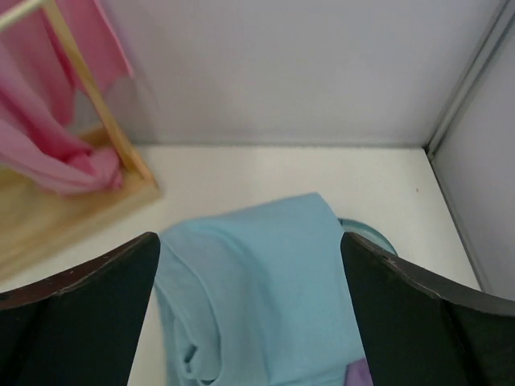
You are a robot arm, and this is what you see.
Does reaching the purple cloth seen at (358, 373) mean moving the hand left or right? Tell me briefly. My answer: right.
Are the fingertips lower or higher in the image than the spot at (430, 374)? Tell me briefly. In the image, the fingertips appear higher than the spot at (430, 374).
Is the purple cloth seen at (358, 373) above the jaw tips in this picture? No.
